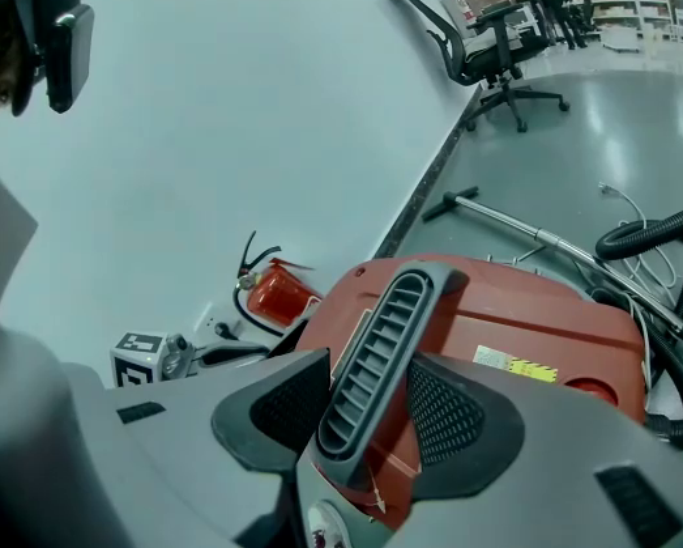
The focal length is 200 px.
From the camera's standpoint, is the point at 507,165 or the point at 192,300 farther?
the point at 507,165

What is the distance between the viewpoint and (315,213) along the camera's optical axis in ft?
1.89

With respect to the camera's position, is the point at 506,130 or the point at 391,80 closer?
the point at 391,80

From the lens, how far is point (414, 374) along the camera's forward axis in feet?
0.31

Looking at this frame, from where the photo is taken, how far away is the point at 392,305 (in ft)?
0.36

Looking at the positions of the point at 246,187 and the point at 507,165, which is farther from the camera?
the point at 507,165

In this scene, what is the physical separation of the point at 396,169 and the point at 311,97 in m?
0.42

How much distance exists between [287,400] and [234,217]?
49.3 centimetres

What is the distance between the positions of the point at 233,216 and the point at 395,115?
2.457ft

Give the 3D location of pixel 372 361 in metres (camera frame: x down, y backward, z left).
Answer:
(0.052, -0.111, -0.017)

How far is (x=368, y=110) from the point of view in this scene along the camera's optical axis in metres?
0.59

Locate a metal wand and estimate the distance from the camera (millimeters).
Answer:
(520,225), 408 millimeters

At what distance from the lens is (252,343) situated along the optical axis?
0.854 ft

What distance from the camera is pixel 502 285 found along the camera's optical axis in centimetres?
10.2

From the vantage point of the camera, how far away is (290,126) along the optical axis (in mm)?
473

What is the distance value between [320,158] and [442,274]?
580 mm

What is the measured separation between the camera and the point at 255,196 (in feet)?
1.56

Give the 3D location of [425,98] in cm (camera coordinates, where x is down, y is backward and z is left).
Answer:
(-91.4, -73.9, -41.7)
